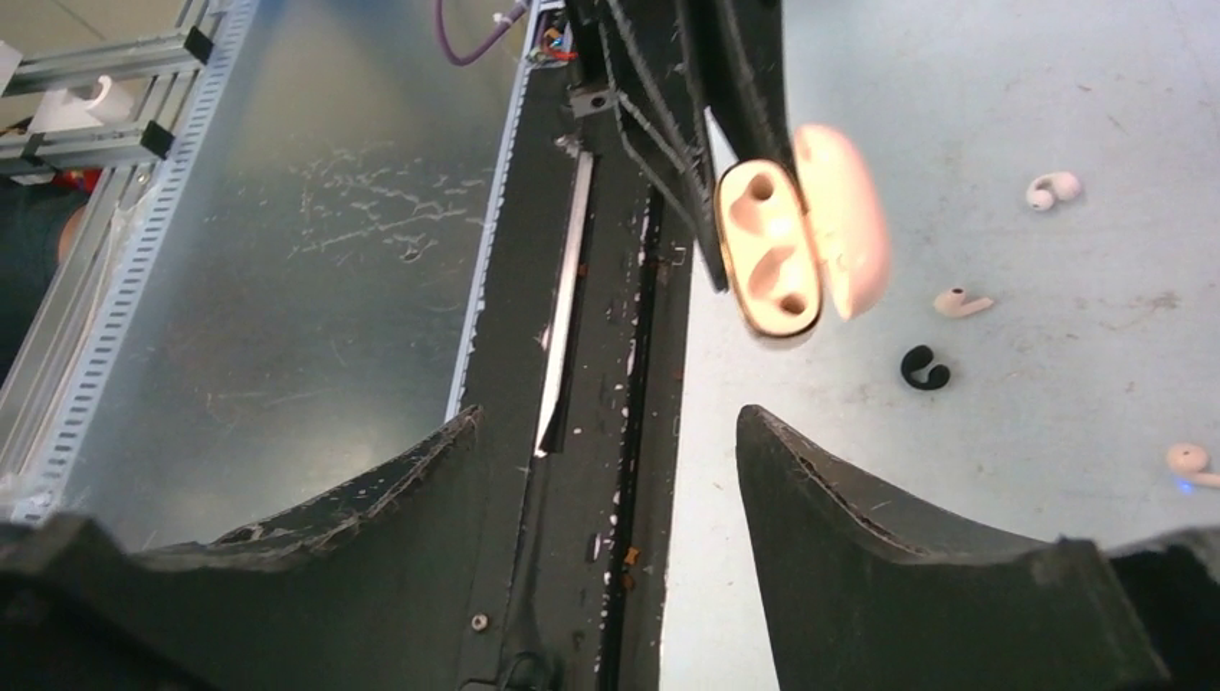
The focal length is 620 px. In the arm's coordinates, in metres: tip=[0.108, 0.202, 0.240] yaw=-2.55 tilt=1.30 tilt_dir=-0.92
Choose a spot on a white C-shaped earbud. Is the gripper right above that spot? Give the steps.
White C-shaped earbud: pixel (1052, 187)
Going straight down, the gripper lands at: (714, 532)
Error right in the image ≈ 0.219 m
Error up in the image ≈ 0.190 m
Image right, in the arm's axes = (cos(yaw), sin(yaw)) = (cos(-2.55), sin(-2.55)) = (-0.830, -0.558)
Image up, in the arm's axes = (-sin(yaw), cos(yaw)) = (0.558, -0.830)
Move = error right × image right + error up × image up = 0.219 × (-0.830, -0.558) + 0.190 × (0.558, -0.830) = (-0.076, -0.280) m
Goal = tip + move = (0.108, 0.202) + (-0.076, -0.280) = (0.032, -0.078) m
Distance to move = √((-0.076)² + (-0.280)²) = 0.290 m
Lined up (within 0.02 m)? 0.290 ≥ 0.02, so no
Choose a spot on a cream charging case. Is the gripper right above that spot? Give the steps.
Cream charging case: pixel (794, 248)
Going straight down, the gripper lands at: (714, 532)
Error right in the image ≈ 0.048 m
Error up in the image ≈ 0.047 m
Image right, in the arm's axes = (cos(yaw), sin(yaw)) = (cos(-2.55), sin(-2.55)) = (-0.830, -0.558)
Image up, in the arm's axes = (-sin(yaw), cos(yaw)) = (0.558, -0.830)
Move = error right × image right + error up × image up = 0.048 × (-0.830, -0.558) + 0.047 × (0.558, -0.830) = (-0.014, -0.066) m
Goal = tip + move = (0.108, 0.202) + (-0.014, -0.066) = (0.094, 0.136) m
Distance to move = √((-0.014)² + (-0.066)²) = 0.067 m
Lined up (within 0.02 m)? 0.067 ≥ 0.02, so no
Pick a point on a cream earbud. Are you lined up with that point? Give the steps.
Cream earbud: pixel (951, 303)
Going straight down, the gripper lands at: (714, 532)
Error right in the image ≈ 0.148 m
Error up in the image ≈ 0.121 m
Image right, in the arm's axes = (cos(yaw), sin(yaw)) = (cos(-2.55), sin(-2.55)) = (-0.830, -0.558)
Image up, in the arm's axes = (-sin(yaw), cos(yaw)) = (0.558, -0.830)
Move = error right × image right + error up × image up = 0.148 × (-0.830, -0.558) + 0.121 × (0.558, -0.830) = (-0.055, -0.183) m
Goal = tip + move = (0.108, 0.202) + (-0.055, -0.183) = (0.053, 0.019) m
Distance to move = √((-0.055)² + (-0.183)²) = 0.191 m
Lined up (within 0.02 m)? 0.191 ≥ 0.02, so no
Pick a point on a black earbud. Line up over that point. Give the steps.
Black earbud: pixel (917, 359)
Going straight down, the gripper lands at: (714, 532)
Error right in the image ≈ 0.123 m
Error up in the image ≈ 0.091 m
Image right, in the arm's axes = (cos(yaw), sin(yaw)) = (cos(-2.55), sin(-2.55)) = (-0.830, -0.558)
Image up, in the arm's axes = (-sin(yaw), cos(yaw)) = (0.558, -0.830)
Move = error right × image right + error up × image up = 0.123 × (-0.830, -0.558) + 0.091 × (0.558, -0.830) = (-0.051, -0.144) m
Goal = tip + move = (0.108, 0.202) + (-0.051, -0.144) = (0.057, 0.058) m
Distance to move = √((-0.051)² + (-0.144)²) = 0.153 m
Lined up already (within 0.02 m)? 0.153 ≥ 0.02, so no
